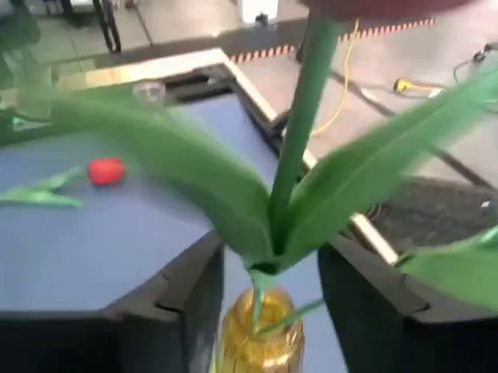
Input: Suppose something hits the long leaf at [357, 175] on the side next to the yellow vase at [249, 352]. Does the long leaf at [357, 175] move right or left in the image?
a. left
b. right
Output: b. right
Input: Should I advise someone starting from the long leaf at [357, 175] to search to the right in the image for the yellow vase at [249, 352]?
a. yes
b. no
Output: b. no
